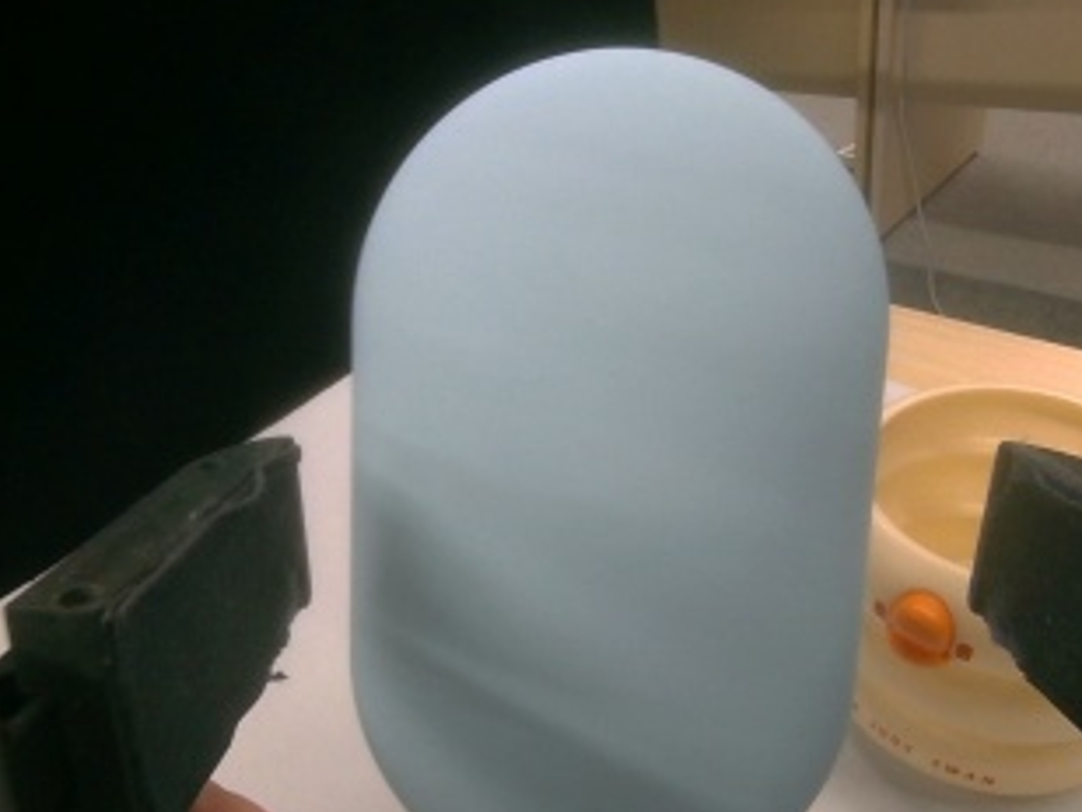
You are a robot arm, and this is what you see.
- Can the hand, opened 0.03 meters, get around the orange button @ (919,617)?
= yes
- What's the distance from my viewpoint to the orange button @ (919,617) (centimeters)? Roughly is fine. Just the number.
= 20
